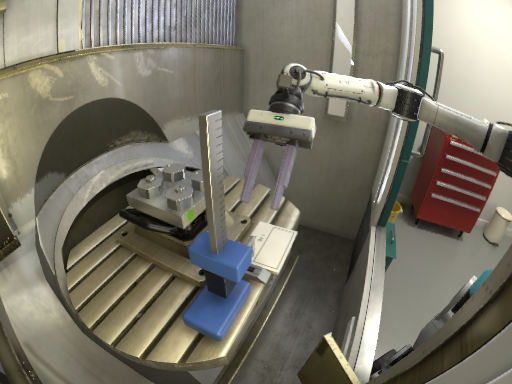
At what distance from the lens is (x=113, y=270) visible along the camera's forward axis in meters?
0.457

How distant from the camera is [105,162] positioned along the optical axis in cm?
66.2

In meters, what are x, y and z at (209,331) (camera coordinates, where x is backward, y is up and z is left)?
(-0.334, -0.229, 0.076)

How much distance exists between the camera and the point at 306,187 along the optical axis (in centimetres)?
141.4

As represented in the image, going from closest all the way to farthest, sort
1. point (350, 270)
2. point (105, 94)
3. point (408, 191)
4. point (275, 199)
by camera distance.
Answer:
1. point (275, 199)
2. point (105, 94)
3. point (350, 270)
4. point (408, 191)

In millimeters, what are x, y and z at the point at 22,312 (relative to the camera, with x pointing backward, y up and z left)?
(-333, -315, 611)

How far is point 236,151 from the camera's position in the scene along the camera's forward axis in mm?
1231

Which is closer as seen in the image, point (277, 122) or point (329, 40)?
point (277, 122)

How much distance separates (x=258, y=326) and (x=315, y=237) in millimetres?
804

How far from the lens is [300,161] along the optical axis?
1.351 metres

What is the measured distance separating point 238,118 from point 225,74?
0.949 ft

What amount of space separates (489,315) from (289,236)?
0.493 m

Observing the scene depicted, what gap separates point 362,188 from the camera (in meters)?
1.248

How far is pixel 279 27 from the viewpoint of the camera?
102.2cm

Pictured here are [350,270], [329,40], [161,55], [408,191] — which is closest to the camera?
[161,55]

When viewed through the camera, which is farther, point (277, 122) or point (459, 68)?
point (459, 68)

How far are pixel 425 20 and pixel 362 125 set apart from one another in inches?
25.98

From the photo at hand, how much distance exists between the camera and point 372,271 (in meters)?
0.691

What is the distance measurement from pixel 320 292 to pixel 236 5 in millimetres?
1628

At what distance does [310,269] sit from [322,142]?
70.3 centimetres

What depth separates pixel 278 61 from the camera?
112.3cm

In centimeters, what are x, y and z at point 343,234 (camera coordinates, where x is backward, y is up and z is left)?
(-144.5, -27.8, -57.2)

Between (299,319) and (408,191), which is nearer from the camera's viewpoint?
(299,319)
